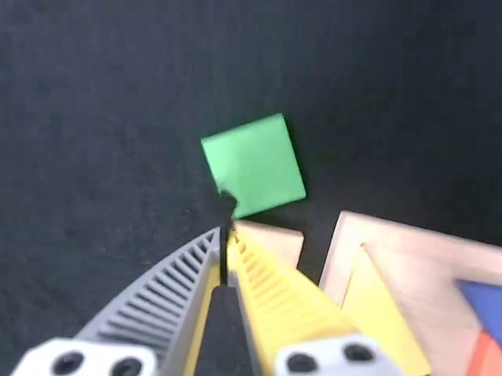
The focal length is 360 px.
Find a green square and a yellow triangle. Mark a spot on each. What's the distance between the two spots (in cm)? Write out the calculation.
Green square: pixel (252, 160), depth ≈ 14.3 cm
Yellow triangle: pixel (375, 315), depth ≈ 15.6 cm
Gap in the image plane ≈ 8.6 cm
Depth gap = 15.6 - 14.3 = 1.3 cm
Total distance = √(gap in the image plane² + depth gap²) = √(8.6² + 1.3²) = 8.7 cm
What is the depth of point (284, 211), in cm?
15.1
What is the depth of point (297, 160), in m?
0.149
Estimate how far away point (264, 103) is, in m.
0.145
